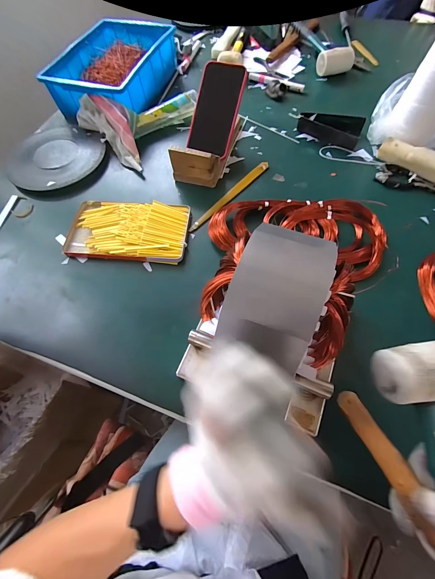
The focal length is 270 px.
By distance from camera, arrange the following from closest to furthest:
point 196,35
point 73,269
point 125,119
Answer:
point 73,269 < point 125,119 < point 196,35

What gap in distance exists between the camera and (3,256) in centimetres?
46.8

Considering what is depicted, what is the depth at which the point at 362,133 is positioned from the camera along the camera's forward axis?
0.548 metres

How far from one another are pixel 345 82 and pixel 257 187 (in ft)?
1.342

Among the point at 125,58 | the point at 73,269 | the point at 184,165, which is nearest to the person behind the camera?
the point at 73,269

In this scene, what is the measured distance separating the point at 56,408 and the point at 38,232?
43.2 centimetres

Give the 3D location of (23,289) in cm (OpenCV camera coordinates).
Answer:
(-31.0, 0.0, 43.5)

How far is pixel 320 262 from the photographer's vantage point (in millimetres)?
218

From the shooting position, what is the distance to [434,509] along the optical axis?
8.27 inches

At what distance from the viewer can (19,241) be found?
47.9 cm

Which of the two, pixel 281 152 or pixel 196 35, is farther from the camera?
pixel 196 35

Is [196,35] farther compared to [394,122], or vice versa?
[196,35]

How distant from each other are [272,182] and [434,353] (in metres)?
0.386

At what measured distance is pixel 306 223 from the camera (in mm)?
456

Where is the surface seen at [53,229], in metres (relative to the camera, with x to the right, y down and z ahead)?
(-0.290, -0.106, 0.483)

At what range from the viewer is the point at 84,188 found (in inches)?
21.03

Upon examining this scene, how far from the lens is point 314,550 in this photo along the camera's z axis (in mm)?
393

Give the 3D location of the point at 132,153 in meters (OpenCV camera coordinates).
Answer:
(-0.170, -0.273, 0.546)

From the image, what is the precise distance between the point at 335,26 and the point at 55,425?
4.171 feet

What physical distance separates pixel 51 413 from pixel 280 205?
693mm

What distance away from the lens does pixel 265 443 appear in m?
0.136

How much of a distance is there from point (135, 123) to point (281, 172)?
12.46 inches

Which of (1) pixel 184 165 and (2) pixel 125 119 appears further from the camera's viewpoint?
(2) pixel 125 119
